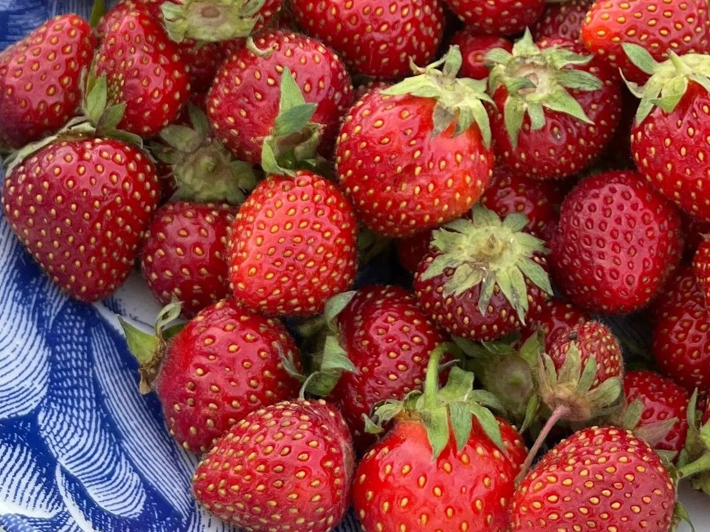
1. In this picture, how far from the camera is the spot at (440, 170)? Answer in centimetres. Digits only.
35.8
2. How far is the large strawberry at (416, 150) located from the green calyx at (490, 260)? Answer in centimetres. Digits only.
2.4
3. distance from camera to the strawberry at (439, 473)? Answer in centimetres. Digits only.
34.3
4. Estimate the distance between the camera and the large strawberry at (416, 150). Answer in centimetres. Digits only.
35.8
